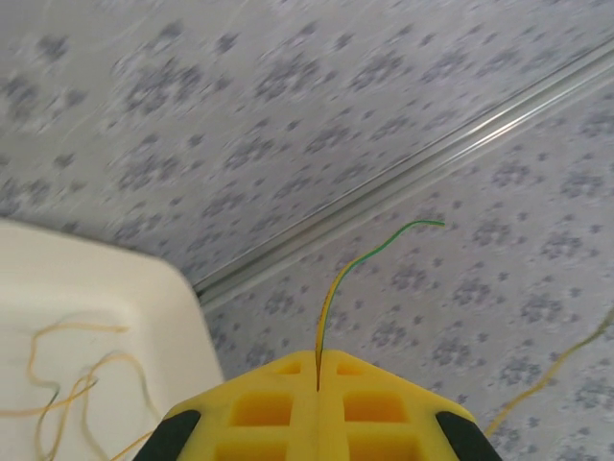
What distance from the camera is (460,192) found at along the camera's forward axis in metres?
0.54

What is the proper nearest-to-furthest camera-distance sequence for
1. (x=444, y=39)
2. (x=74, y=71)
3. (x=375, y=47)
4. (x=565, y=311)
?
(x=74, y=71), (x=375, y=47), (x=444, y=39), (x=565, y=311)

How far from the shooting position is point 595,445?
1.480 ft

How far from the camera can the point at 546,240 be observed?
1.641ft

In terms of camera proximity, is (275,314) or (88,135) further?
(275,314)

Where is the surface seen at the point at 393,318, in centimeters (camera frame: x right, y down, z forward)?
(11.8, 12.5, 54.0)

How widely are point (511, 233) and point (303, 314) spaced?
0.32 meters

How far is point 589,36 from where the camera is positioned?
44.8 cm

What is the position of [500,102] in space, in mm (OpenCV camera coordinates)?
(255, -174, 504)

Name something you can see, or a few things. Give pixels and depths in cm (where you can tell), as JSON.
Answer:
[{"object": "green-yellow wire", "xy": [367, 256]}, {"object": "white tray", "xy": [144, 298], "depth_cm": 41.2}]

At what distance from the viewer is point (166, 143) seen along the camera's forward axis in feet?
0.89

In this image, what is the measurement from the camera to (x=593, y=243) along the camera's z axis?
48.4 cm

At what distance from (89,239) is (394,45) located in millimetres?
309

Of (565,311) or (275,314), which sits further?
(275,314)

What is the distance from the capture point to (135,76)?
20.9 cm

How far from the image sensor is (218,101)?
0.26 m

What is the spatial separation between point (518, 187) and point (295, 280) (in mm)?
348

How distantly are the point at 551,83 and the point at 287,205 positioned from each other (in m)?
0.39
